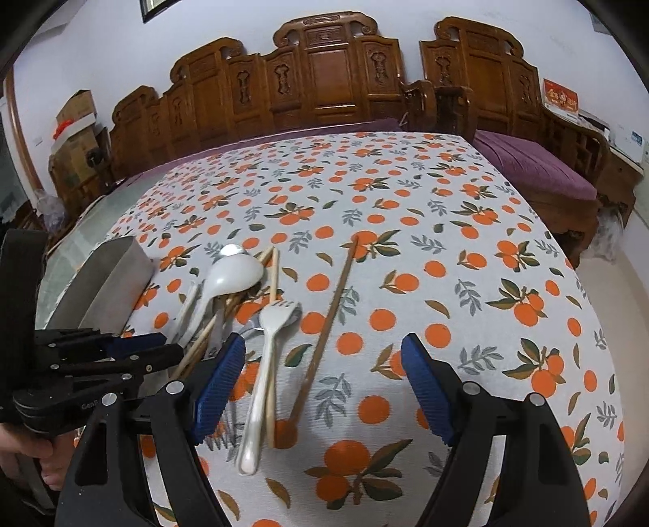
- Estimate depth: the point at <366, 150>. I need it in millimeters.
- 451 mm
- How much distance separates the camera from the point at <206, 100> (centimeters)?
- 106.7 cm
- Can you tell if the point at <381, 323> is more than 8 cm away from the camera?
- Yes
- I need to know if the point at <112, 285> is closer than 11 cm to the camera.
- No
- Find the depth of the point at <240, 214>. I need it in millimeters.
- 339 mm
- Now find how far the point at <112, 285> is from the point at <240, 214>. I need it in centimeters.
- 20.3 cm
